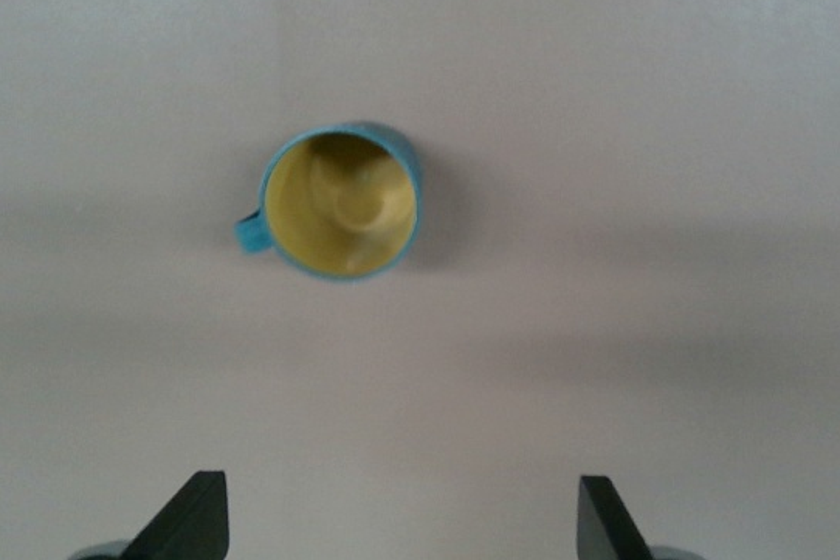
The cup at (x=340, y=191) sits 27.1 centimeters from the gripper's fingertips.
